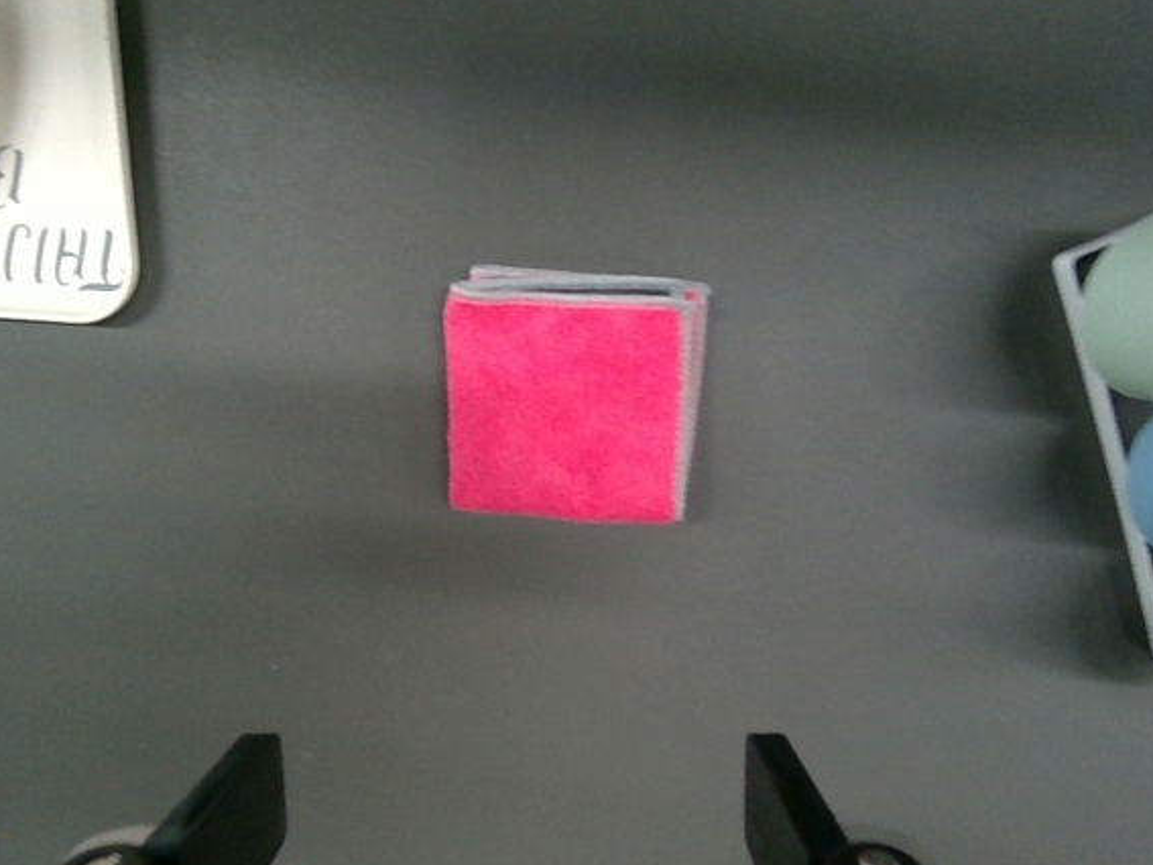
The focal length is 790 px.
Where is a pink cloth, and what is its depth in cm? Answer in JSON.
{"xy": [574, 369], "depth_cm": 38.5}
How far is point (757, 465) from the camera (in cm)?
40.3
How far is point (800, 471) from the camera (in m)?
0.402
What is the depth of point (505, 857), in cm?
48.3
